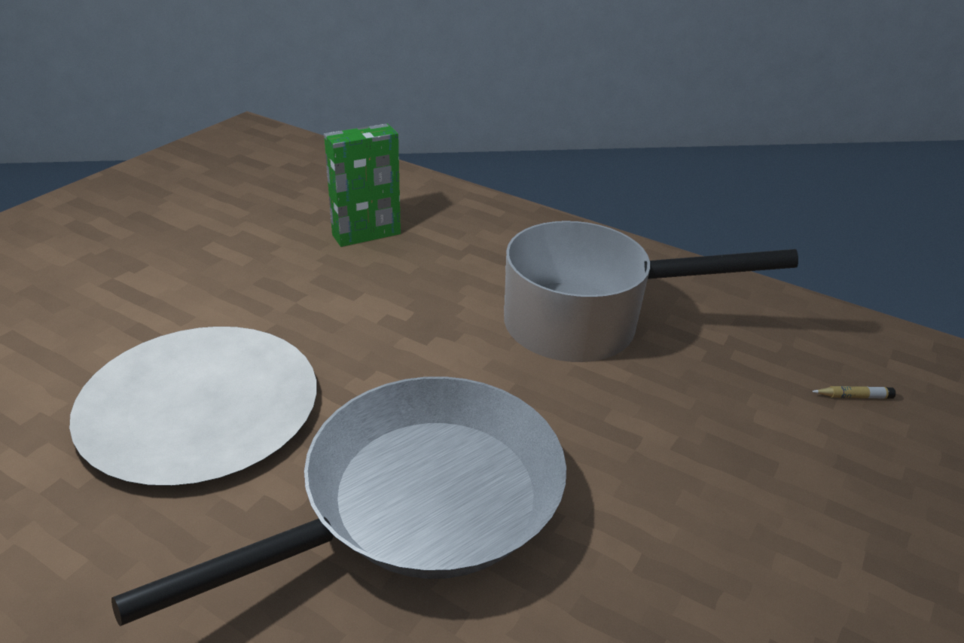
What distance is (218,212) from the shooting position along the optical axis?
3.874ft

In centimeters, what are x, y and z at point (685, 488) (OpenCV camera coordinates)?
(20.0, 16.4, 77.8)

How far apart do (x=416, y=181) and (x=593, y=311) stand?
0.513m

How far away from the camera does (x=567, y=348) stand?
0.918 meters

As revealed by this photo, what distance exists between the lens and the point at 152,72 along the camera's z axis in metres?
2.844

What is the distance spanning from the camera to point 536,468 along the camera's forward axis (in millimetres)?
771

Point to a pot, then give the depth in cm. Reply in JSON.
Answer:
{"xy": [595, 272], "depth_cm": 103.8}

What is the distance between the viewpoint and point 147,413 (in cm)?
82.5

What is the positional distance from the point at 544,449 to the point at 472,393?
0.102 m

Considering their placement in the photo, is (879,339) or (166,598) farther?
(879,339)

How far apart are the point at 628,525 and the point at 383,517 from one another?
22.7 centimetres

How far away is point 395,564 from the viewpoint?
639mm

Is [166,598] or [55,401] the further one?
[55,401]

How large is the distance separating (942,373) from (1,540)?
1008 millimetres

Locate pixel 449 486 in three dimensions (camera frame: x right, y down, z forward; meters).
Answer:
(-0.031, 0.159, 0.762)

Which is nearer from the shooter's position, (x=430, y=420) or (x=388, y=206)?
(x=430, y=420)

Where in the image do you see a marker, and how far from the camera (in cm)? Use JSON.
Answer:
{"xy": [858, 392], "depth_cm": 89.0}

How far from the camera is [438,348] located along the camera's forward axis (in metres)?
0.941

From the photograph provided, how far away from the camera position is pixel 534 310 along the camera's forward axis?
907 millimetres
